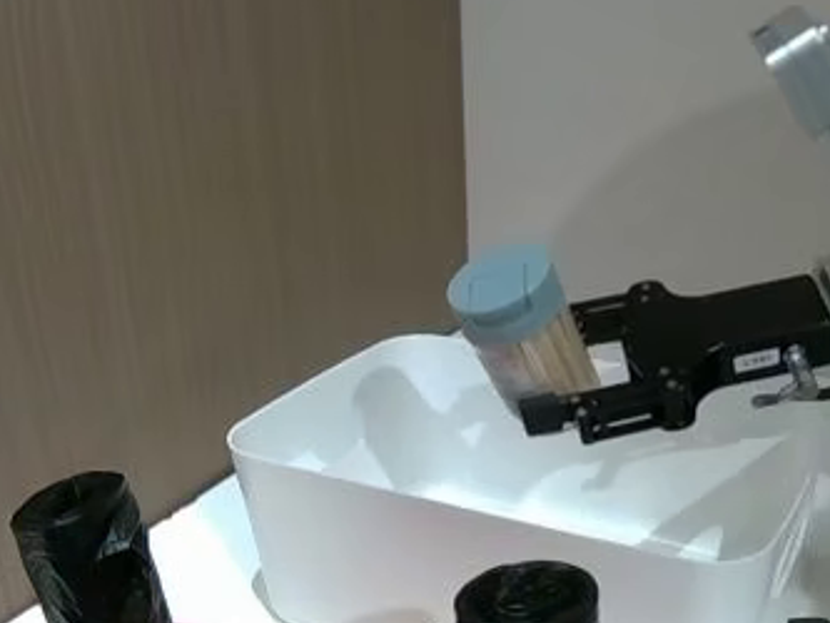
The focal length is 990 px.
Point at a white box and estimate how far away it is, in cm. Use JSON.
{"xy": [666, 507], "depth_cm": 64.2}
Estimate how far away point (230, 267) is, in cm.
69.4
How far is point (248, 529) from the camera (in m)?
0.650
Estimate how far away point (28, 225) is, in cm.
54.0
